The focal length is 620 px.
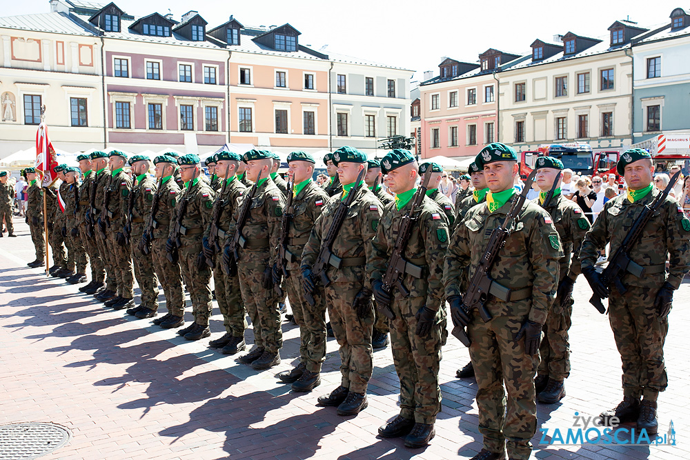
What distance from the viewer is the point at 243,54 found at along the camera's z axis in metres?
41.1

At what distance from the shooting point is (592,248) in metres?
5.32

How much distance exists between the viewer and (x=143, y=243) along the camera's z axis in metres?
9.25

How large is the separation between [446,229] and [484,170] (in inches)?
23.3

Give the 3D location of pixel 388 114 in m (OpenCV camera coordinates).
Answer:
(3.31, -8.85, 47.38)

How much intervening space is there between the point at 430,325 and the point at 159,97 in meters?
37.6

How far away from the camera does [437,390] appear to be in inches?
190

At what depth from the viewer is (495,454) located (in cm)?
431

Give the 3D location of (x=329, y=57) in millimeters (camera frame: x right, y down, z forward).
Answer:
(-1132, -12576, 44969)

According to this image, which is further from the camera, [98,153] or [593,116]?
[593,116]

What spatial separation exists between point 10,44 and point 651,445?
38.5m

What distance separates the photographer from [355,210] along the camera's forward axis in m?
5.44

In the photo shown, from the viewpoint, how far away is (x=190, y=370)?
6.87m

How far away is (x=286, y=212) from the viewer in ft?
21.2

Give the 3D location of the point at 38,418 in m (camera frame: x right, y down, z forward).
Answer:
(-2.72, 1.67, 5.47)

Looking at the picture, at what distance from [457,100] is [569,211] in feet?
151

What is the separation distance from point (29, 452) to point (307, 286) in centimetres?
255

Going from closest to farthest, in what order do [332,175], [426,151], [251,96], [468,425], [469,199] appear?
[468,425], [469,199], [332,175], [251,96], [426,151]

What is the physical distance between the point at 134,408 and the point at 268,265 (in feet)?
6.66

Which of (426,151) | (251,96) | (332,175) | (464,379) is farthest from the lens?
(426,151)

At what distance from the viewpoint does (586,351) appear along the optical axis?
23.7ft

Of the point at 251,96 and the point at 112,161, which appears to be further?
the point at 251,96
